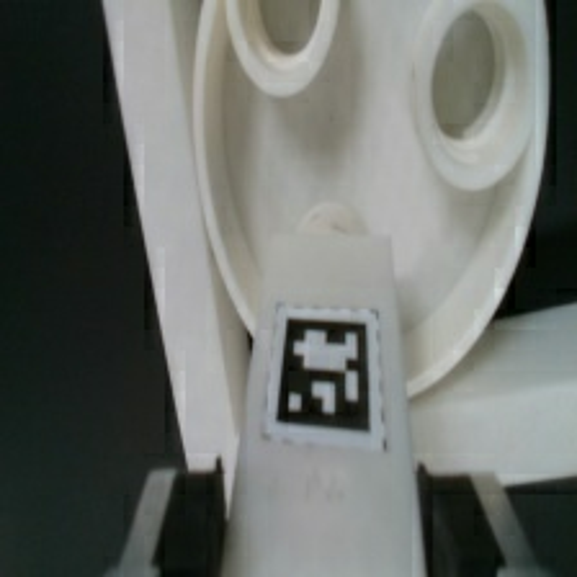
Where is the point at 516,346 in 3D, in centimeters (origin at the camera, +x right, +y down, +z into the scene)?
(7.6, 1.2, 13.8)

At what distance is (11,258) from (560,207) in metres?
0.22

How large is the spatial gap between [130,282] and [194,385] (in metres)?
0.05

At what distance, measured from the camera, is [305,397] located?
0.278 feet

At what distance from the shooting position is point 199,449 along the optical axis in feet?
0.49

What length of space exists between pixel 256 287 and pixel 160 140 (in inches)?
1.63

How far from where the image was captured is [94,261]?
17.0 centimetres

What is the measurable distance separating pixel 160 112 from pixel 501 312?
5.00 inches

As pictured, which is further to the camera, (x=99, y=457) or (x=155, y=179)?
(x=99, y=457)

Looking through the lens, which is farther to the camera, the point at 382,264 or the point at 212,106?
the point at 212,106

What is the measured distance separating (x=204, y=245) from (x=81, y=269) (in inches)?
2.83

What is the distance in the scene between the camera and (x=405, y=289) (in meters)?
0.15

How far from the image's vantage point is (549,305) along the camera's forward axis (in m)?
0.15

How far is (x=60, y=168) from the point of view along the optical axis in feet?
0.54

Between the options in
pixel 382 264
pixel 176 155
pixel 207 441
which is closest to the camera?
pixel 382 264

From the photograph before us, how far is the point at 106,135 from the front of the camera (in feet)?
0.52

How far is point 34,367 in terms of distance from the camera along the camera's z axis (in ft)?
0.61

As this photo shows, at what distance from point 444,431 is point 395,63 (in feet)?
0.23

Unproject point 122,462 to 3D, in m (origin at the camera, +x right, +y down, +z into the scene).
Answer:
(-0.079, 0.047, 0.190)

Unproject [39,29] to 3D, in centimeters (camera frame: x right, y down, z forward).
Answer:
(-9.5, -5.4, 15.3)

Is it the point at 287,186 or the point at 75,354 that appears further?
the point at 75,354

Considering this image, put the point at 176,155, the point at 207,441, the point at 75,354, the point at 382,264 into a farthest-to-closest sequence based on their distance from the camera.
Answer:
the point at 75,354, the point at 207,441, the point at 176,155, the point at 382,264

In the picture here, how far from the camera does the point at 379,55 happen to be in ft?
0.43
